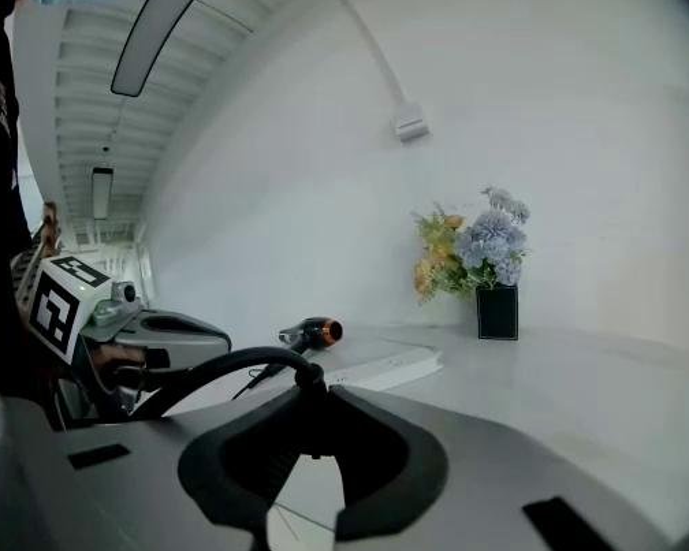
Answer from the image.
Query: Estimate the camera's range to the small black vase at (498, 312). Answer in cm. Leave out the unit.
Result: 40.8
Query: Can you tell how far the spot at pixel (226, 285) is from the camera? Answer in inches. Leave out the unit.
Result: 42.5
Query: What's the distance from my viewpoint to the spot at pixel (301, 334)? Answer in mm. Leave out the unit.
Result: 535
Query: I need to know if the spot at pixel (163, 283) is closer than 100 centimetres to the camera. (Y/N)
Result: N.
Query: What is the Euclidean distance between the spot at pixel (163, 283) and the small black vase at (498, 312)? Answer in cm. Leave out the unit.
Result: 264.4
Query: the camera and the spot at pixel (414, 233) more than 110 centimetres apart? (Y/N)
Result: N.
